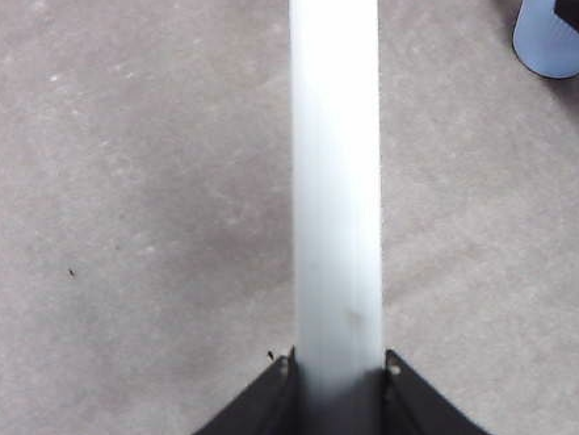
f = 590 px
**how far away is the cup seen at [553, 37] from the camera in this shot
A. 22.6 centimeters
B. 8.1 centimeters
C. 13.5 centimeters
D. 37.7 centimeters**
D

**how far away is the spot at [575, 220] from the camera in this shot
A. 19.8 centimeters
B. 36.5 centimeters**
B

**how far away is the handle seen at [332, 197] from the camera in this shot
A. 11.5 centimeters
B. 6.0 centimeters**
A

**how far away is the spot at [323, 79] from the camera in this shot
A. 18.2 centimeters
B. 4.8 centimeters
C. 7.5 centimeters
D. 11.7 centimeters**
D

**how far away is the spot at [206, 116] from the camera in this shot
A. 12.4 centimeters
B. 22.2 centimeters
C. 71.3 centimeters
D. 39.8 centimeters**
D

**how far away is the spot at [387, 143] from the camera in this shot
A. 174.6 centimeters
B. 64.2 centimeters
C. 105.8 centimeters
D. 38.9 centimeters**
D

